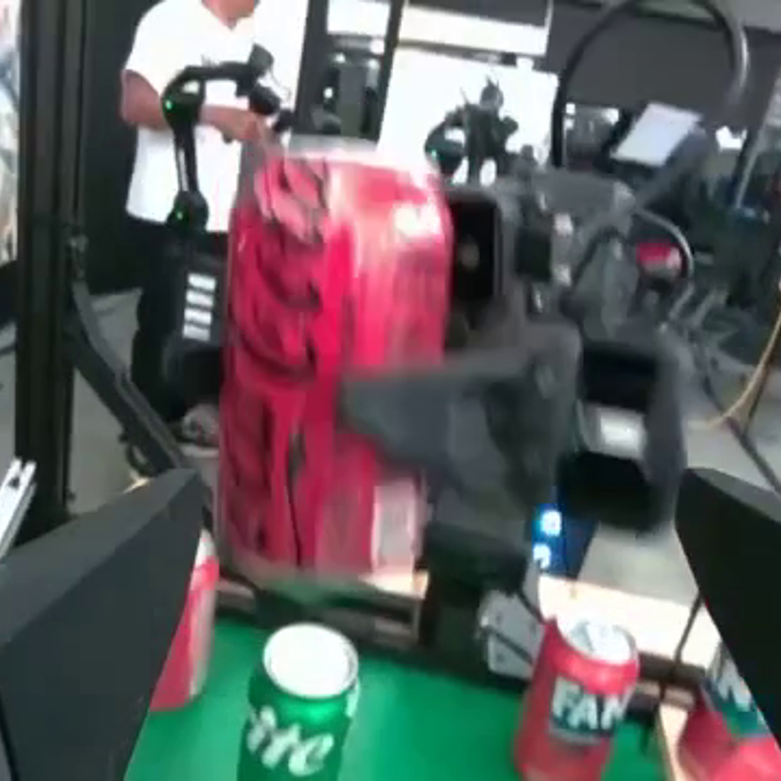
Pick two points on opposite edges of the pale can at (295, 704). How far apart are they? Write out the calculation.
Actual span ≈ 5.9 cm
Endpoints: (250, 697), (355, 714)
Span in the image = √((355 - 250)² + (714 - 697)²) = 106 px
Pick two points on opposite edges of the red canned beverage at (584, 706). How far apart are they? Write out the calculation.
Actual span ≈ 6.3 cm
Endpoints: (529, 688), (624, 719)
Span in the image = √((624 - 529)² + (719 - 688)²) = 100 px
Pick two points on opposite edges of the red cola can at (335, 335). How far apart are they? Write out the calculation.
Actual span ≈ 12.1 cm
Endpoints: (323, 578), (345, 147)
Span in the image = √((345 - 323)² + (578 - 147)²) = 432 px
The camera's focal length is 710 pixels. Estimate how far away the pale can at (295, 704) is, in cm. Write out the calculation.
Distance from the camera = focal length × actual span / span in the image = 710 × 5.9 / 106 = 39.5 cm
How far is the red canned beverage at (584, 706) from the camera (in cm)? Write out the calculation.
Distance from the camera = focal length × actual span / span in the image = 710 × 6.3 / 100 = 44.7 cm
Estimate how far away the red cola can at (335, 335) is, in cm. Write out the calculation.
Distance from the camera = focal length × actual span / span in the image = 710 × 12.1 / 432 = 19.9 cm
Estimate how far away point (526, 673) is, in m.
0.57
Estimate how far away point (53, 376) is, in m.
0.55
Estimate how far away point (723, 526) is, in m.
0.10
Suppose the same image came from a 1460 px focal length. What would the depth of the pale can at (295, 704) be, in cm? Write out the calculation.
Distance from the camera = focal length × actual span / span in the image = 1460 × 5.9 / 106 = 81.3 cm
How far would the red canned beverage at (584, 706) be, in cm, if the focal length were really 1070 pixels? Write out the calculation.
Distance from the camera = focal length × actual span / span in the image = 1070 × 6.3 / 100 = 67.4 cm
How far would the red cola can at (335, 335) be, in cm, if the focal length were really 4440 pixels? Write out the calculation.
Distance from the camera = focal length × actual span / span in the image = 4440 × 12.1 / 432 = 124.4 cm
